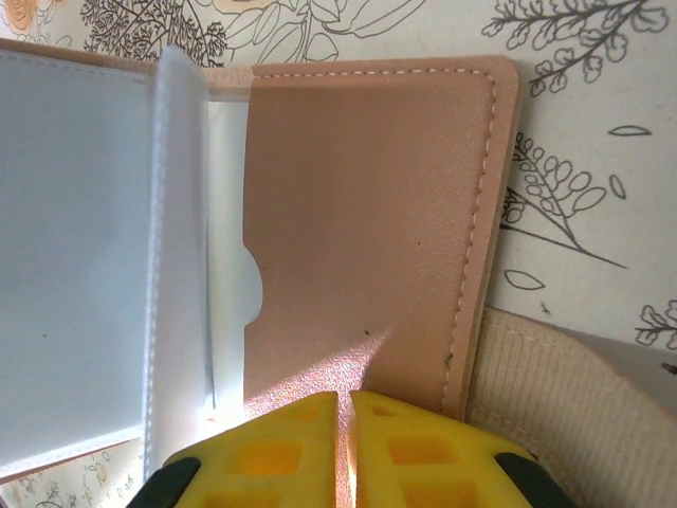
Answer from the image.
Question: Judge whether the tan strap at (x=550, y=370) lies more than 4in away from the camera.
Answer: No

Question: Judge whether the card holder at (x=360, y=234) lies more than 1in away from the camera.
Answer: Yes

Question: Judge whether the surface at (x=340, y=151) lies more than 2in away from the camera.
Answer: Yes

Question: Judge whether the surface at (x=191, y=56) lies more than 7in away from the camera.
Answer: No

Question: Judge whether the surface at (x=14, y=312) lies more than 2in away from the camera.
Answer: Yes

